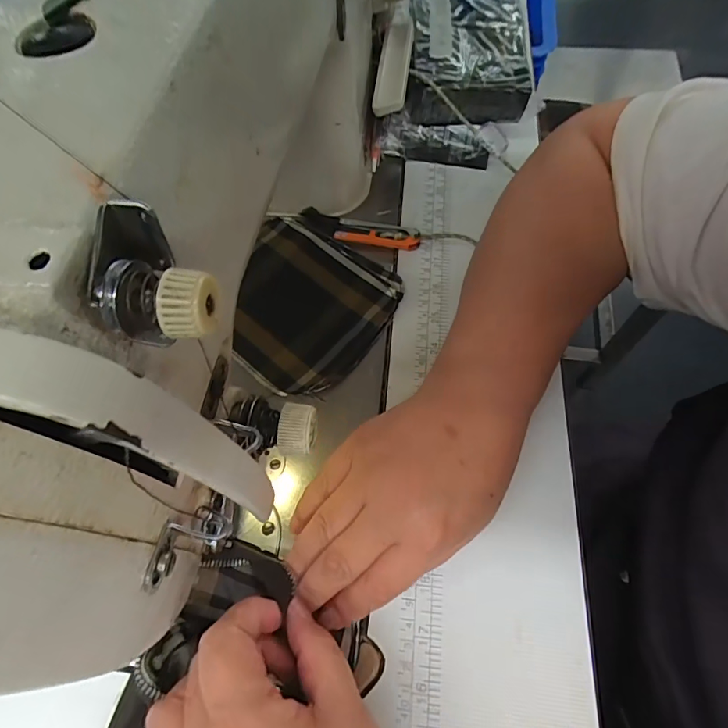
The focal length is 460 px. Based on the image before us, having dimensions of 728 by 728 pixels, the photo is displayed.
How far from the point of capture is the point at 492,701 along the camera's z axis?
9.15 inches

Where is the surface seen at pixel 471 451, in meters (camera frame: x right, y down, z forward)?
(0.055, 0.044, 0.232)

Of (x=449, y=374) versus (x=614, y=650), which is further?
(x=614, y=650)

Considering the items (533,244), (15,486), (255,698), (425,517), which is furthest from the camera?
(533,244)

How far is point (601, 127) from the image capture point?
0.281 meters

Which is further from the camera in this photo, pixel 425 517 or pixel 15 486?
pixel 425 517

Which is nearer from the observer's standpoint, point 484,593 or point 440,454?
point 440,454

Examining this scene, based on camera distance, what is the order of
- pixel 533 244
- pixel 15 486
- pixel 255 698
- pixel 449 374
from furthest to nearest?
pixel 533 244, pixel 449 374, pixel 255 698, pixel 15 486

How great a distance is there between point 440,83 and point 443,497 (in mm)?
300

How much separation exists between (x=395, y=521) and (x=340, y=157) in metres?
0.262

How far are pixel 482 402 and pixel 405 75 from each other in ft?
0.858

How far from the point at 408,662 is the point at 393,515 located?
8.9 cm

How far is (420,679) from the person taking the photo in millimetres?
237

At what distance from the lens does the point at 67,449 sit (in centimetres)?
9.5

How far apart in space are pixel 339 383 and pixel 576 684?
0.696ft

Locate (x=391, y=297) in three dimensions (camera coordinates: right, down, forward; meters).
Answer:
(0.021, -0.050, 0.338)

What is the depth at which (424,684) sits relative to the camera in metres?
0.237

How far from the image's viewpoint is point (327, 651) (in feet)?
0.669

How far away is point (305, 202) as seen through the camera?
14.55 inches

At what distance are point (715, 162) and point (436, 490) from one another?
221 millimetres

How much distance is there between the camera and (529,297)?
26.1 cm

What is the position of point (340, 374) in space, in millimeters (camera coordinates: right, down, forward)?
(-16, 7, 315)

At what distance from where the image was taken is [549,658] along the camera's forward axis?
9.43 inches
